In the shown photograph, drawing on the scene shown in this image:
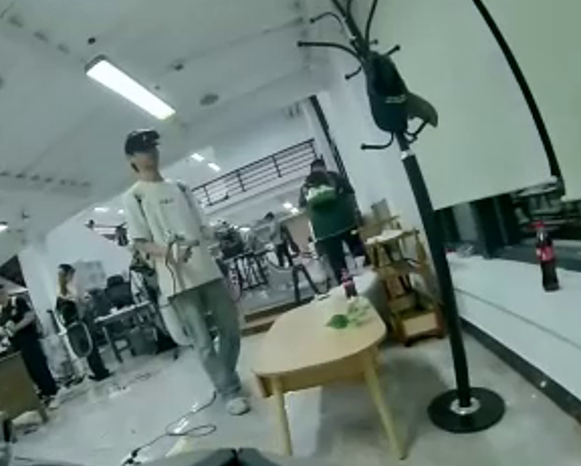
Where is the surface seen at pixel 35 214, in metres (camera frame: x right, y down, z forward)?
(-3.905, -0.479, 3.853)

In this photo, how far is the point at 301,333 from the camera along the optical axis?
121.2 cm

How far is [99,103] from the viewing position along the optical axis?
281.5 cm

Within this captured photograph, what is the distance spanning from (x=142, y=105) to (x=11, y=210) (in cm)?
289.5

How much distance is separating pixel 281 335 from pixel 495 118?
1.312 metres

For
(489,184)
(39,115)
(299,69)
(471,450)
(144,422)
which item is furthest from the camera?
(299,69)

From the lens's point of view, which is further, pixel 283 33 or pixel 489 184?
pixel 283 33

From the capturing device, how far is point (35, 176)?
3319mm

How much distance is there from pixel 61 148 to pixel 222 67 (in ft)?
6.925

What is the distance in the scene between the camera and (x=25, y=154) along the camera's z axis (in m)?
2.817

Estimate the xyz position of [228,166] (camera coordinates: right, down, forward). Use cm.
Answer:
(-90.7, -102.4, 462.9)

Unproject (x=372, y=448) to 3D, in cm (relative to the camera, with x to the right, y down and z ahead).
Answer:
(33.5, 78.0, 95.4)

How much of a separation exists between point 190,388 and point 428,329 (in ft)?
5.966

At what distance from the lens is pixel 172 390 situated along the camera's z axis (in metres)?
2.176

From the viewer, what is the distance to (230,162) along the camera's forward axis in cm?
462.2

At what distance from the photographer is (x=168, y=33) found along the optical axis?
241.2 cm

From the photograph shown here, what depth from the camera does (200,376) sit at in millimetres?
2372

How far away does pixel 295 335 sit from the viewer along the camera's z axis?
3.939 feet

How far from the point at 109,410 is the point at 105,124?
3105 millimetres

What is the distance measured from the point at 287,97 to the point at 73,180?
326.6 centimetres

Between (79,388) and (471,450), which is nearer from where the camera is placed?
(471,450)

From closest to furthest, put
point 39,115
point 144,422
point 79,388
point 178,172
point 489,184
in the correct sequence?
point 489,184, point 144,422, point 39,115, point 79,388, point 178,172
